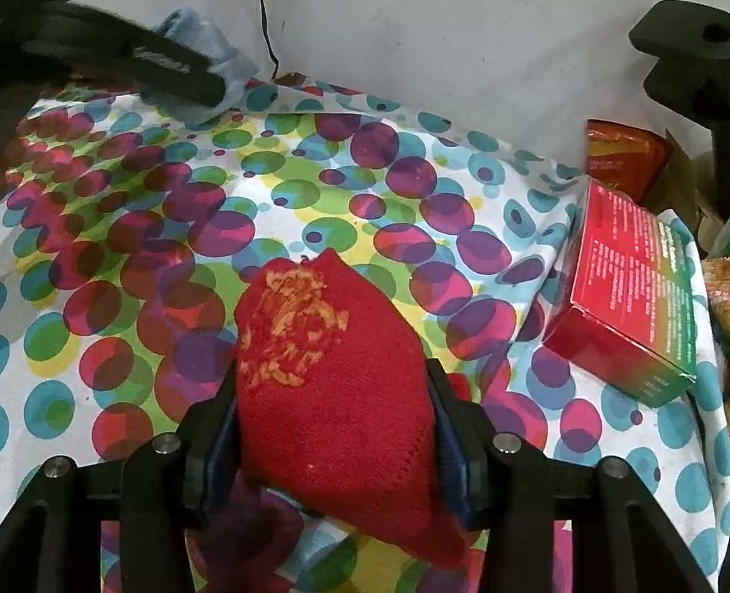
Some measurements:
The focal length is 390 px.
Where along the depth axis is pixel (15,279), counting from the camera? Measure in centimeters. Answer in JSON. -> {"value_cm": 13.1}
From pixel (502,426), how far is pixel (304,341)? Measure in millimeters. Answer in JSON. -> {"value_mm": 86}
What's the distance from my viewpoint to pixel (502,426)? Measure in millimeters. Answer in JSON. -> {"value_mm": 131}
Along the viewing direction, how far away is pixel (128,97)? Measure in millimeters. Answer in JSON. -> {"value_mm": 215}
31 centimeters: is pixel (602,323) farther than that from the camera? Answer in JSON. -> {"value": false}
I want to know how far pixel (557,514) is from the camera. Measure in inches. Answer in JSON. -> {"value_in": 2.8}
